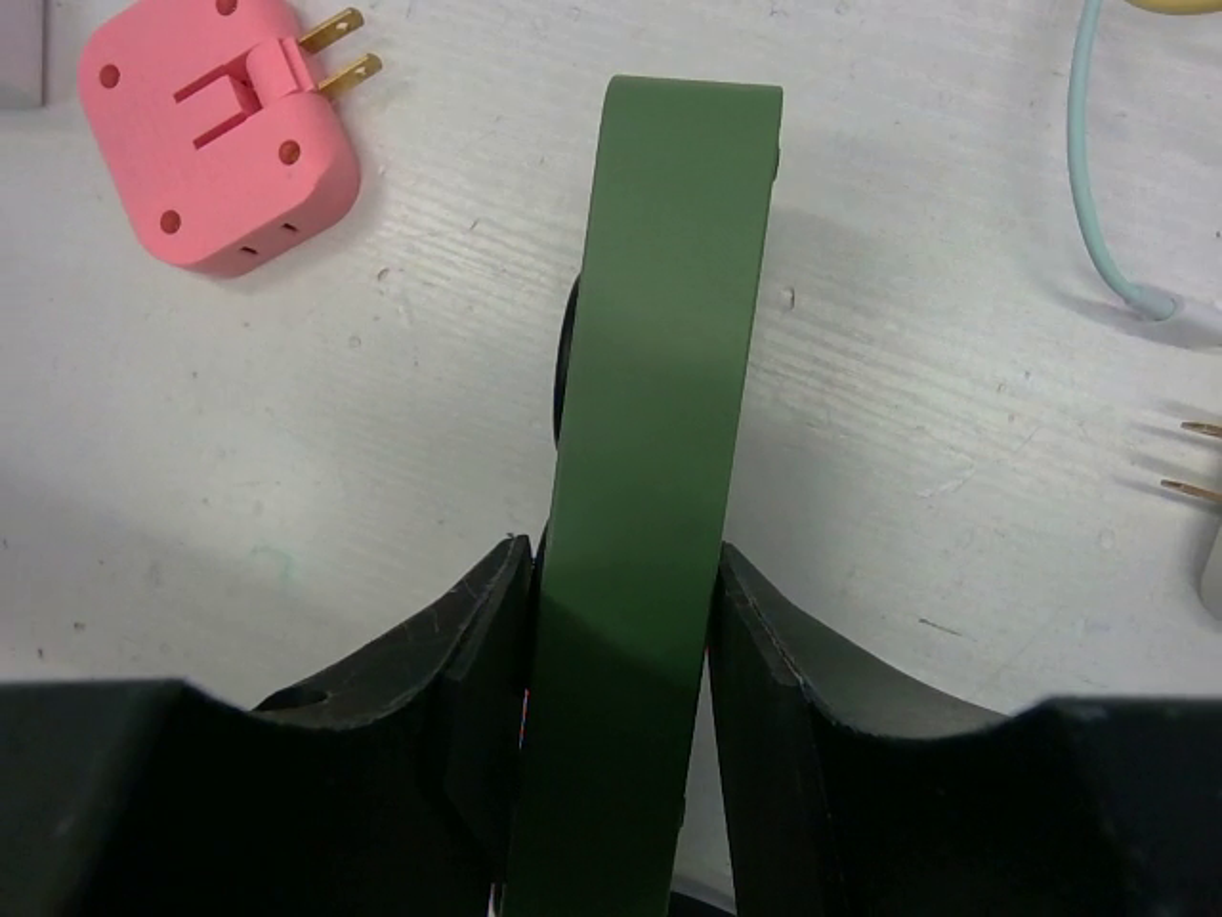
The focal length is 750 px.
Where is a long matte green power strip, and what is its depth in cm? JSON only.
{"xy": [690, 151], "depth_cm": 11.7}
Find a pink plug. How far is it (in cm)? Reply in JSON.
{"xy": [226, 151], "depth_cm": 17.8}
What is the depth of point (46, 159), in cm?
20.5
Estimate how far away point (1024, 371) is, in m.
0.165
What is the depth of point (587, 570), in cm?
12.1
